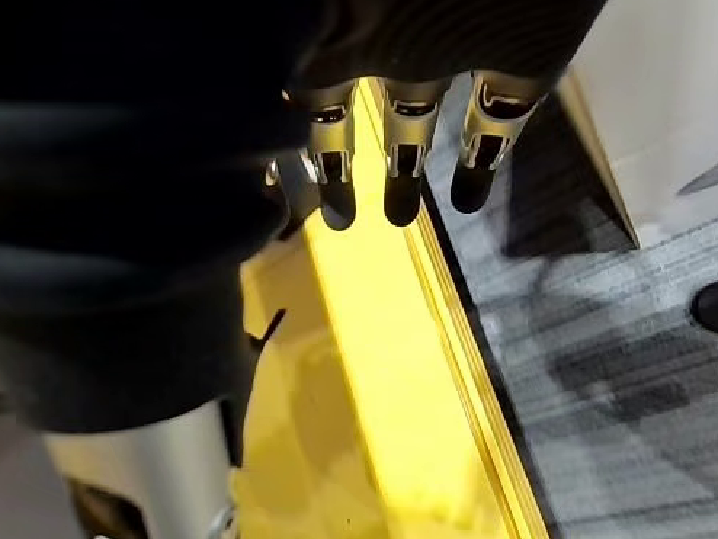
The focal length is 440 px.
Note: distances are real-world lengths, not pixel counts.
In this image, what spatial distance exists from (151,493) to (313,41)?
0.226 feet

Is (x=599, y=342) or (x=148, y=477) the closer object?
(x=148, y=477)

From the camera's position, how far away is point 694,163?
0.28 metres

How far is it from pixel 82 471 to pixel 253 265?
48.6 cm

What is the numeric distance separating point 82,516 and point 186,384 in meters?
0.03

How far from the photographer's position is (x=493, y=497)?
0.40 metres

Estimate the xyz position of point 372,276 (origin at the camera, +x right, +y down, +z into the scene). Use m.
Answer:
(0.015, 0.008, 0.474)

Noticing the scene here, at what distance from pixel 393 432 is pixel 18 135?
17.78 inches

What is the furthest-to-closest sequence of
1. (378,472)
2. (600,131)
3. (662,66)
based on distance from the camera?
1. (378,472)
2. (600,131)
3. (662,66)

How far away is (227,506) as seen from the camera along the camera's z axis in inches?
3.17

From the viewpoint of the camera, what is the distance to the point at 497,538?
395 mm

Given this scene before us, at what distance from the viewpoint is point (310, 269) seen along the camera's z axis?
500 millimetres

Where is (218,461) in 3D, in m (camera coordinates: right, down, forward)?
(-0.024, 0.033, 0.074)

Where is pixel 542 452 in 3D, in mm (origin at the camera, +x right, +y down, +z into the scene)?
(247, 247, 568)

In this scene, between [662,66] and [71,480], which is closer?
[71,480]

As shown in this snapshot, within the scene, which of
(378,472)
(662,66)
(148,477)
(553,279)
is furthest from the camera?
(553,279)

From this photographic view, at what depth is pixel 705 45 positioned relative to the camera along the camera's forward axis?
16.6 centimetres

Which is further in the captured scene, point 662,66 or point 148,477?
point 662,66

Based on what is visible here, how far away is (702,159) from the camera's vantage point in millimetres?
277

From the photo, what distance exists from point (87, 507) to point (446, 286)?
422mm

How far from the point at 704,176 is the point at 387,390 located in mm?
329

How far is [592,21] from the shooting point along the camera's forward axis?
0.07 metres

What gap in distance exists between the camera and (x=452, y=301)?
18.55 inches
